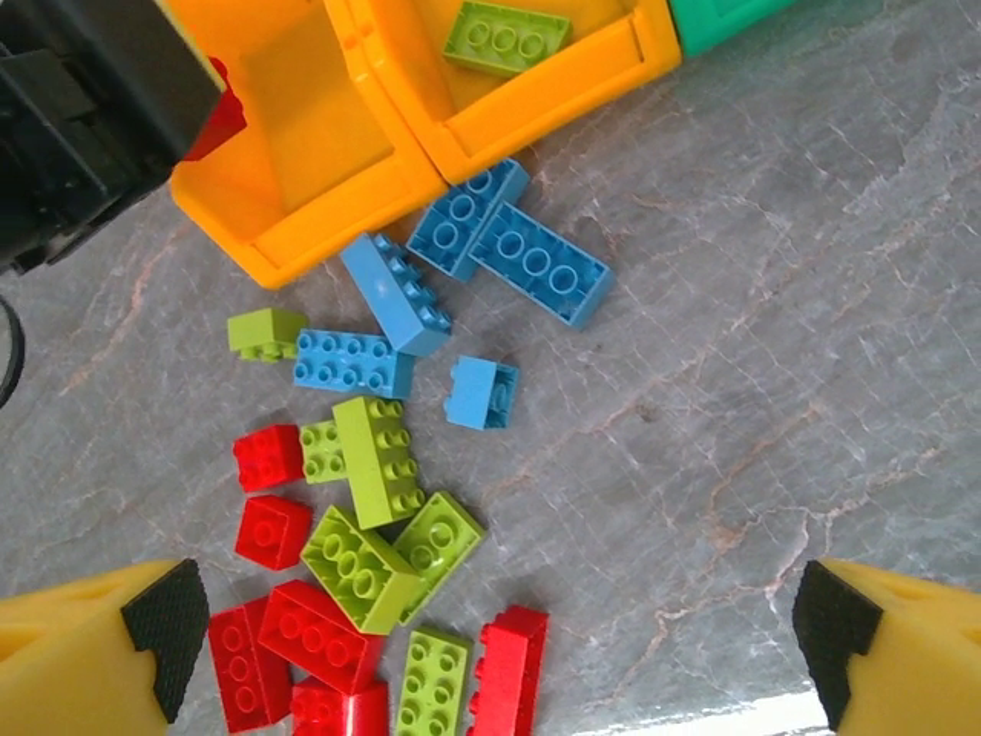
Considering only straight-line distance, is the blue brick located at column 403, row 305 more than 40 centimetres from the gripper's fingertips?
no
Are my jaws positioned on the left of the small lime green brick located at column 264, row 336?
no
